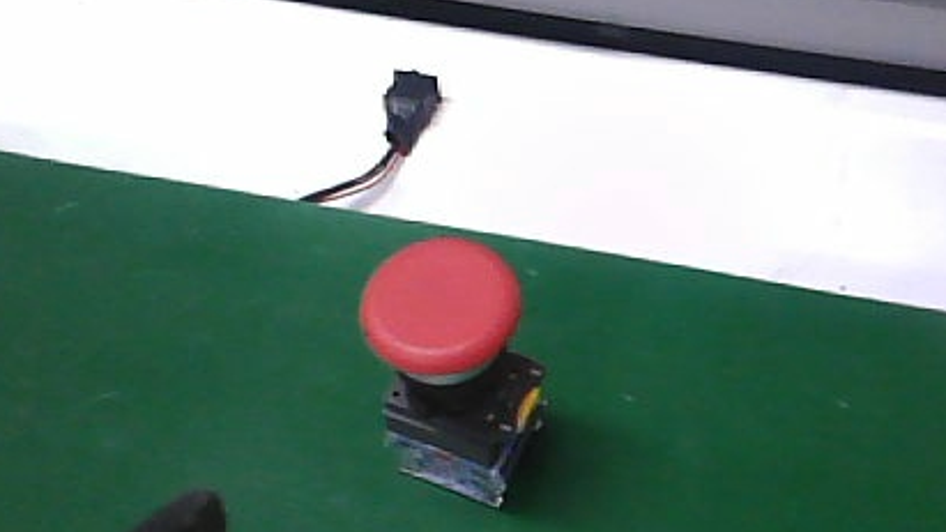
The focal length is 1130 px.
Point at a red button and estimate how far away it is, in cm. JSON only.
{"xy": [443, 305], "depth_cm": 25.3}
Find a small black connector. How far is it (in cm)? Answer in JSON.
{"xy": [413, 102], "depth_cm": 49.3}
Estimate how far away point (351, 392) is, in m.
0.34
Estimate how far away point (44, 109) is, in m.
0.51
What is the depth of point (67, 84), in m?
0.53
